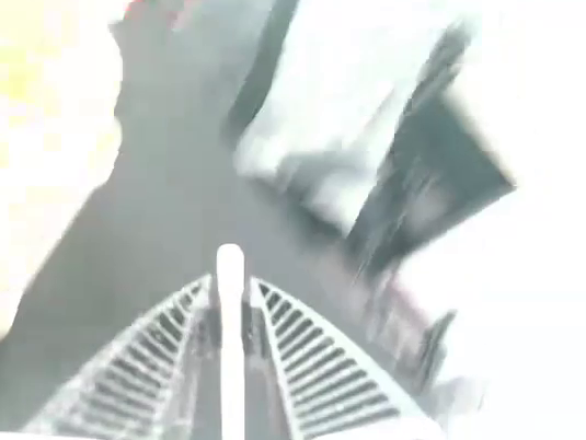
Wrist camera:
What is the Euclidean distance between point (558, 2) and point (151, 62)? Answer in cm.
145.0 cm
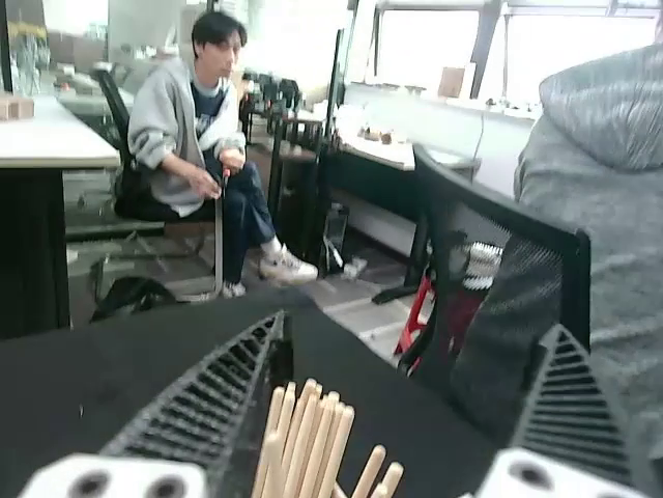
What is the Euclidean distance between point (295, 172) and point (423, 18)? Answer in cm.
118.9 cm
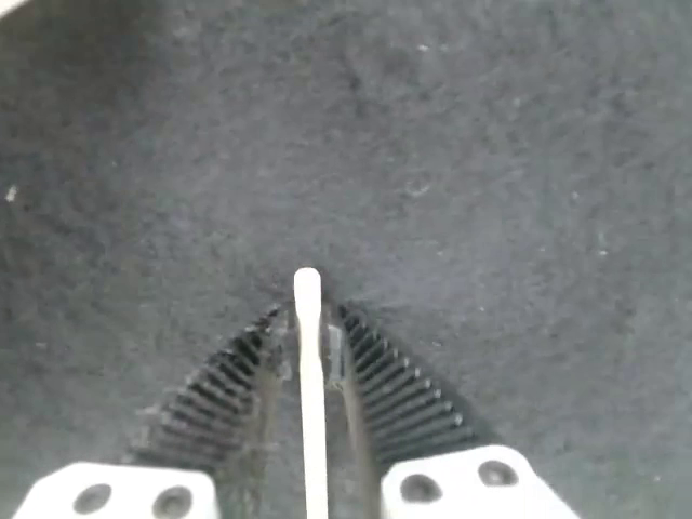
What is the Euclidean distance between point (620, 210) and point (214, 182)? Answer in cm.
9.2 cm
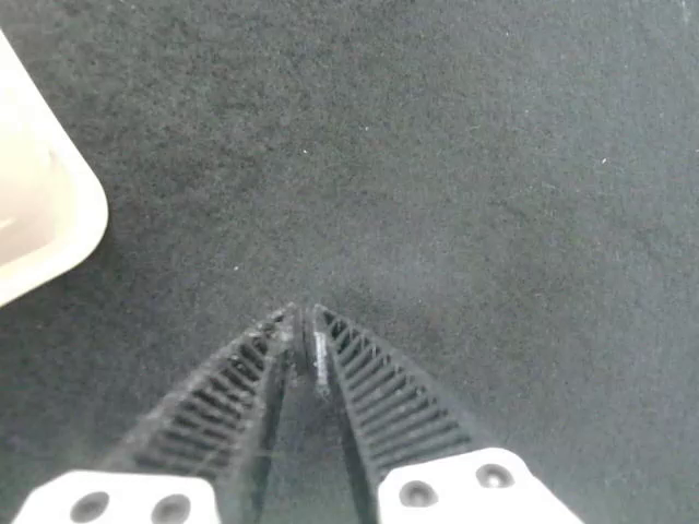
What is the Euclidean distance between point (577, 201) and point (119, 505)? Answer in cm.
17.1 cm
